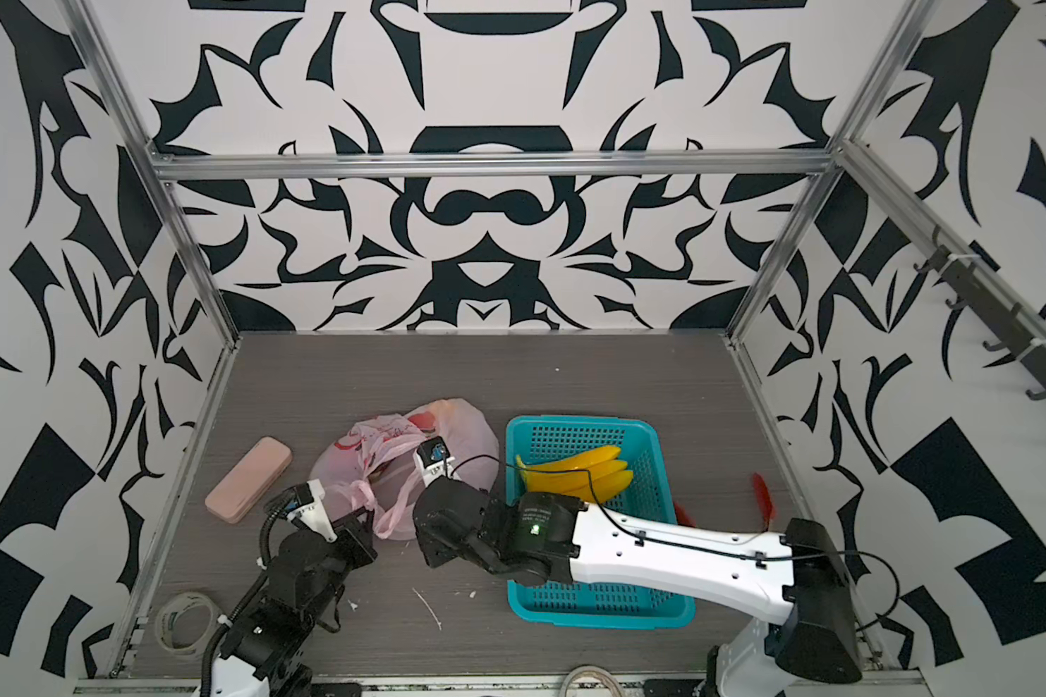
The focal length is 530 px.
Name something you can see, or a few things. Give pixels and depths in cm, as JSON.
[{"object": "tape roll left side", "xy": [175, 603], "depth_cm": 81.4}, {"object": "pink case", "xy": [235, 495], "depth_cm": 94.4}]
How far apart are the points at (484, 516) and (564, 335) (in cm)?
81.0
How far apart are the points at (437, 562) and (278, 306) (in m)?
0.82
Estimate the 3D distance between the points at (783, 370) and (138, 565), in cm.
131.3
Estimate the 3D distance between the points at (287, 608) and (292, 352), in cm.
76.4
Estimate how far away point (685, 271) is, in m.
1.17
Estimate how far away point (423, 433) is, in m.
0.95
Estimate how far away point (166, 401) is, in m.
1.02
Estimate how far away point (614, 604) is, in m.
0.85
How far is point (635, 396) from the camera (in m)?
1.14
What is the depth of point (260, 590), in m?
0.64
